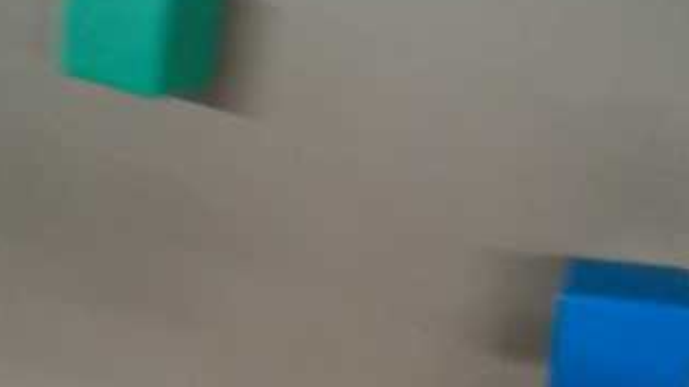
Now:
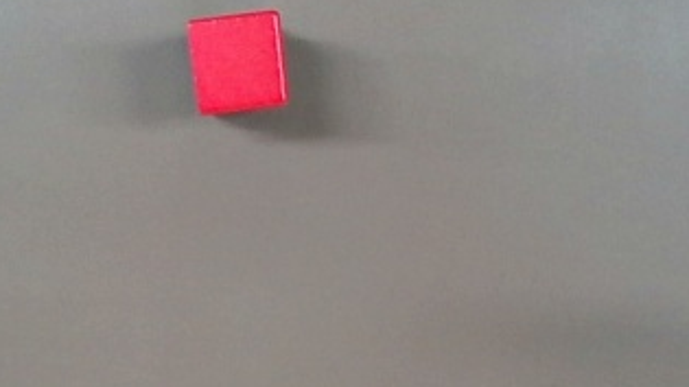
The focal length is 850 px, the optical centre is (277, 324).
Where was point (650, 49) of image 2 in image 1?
out of view
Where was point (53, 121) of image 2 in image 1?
[340, 320]
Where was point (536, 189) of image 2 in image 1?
out of view
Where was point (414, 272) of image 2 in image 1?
out of view
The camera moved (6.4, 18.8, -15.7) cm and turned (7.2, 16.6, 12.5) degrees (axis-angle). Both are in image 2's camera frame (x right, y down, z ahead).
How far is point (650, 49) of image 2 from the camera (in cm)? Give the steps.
Same point in image 1: out of view, so can't triangulate
Depth ≈ 53.1 cm
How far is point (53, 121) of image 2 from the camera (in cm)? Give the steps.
Same point in image 1: (340, 320)
Lens distortion: small
Corrected for the turn = (340, 320) rotated by (-7.2, -16.6, -12.5) degrees = (102, 442)
Shift in y = 442 - 121 = 321 px
Pixels from centre = 442 - 324 = 118 px
Depth = (focal length * move down - pixels from centre * move ahead) / shift = (850 * 18.8 - 118 * (-15.7)) / 321 = (15980 - (-1852.6)) / 321 = 17832.6 / 321 = 55.6 cm
